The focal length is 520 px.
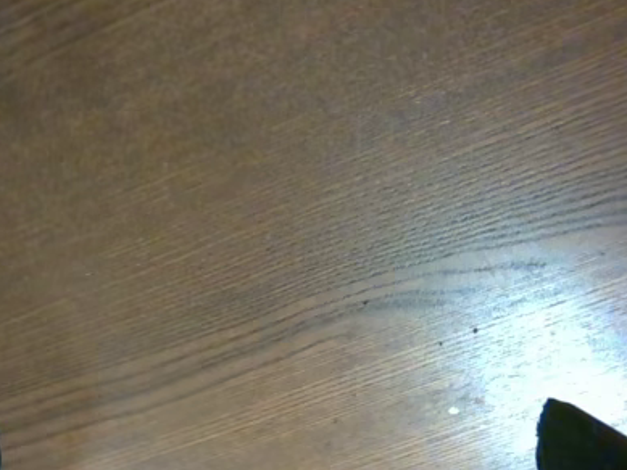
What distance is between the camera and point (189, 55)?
21.5 centimetres

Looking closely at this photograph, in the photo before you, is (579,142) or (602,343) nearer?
(579,142)

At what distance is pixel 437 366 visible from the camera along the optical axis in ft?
0.878

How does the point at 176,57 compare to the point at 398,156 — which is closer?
the point at 176,57

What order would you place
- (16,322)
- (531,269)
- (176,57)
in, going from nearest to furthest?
1. (176,57)
2. (16,322)
3. (531,269)

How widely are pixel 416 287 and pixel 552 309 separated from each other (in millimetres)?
68

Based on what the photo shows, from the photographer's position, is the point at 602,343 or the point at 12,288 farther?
the point at 602,343

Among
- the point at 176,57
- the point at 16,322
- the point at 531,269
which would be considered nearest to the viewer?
the point at 176,57

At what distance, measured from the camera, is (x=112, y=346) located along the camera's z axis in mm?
244

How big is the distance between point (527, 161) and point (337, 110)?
8.8cm

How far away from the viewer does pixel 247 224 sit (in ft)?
0.776

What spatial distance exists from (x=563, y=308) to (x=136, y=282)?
8.07 inches

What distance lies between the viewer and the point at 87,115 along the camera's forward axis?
215 millimetres

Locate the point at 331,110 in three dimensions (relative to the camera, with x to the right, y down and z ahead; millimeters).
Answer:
(7, -54, 228)

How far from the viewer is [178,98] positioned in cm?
21.9

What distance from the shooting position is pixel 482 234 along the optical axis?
0.252 m

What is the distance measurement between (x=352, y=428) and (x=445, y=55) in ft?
0.604

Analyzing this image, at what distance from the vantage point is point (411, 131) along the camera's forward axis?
23.5 cm

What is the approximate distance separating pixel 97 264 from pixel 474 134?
179 mm

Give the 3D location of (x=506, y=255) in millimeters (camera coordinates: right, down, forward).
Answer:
(89, 10, 256)

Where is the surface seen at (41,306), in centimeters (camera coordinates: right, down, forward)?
(-13.0, 3.4, 23.4)

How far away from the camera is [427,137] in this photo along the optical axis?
0.237 m

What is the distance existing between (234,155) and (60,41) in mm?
86
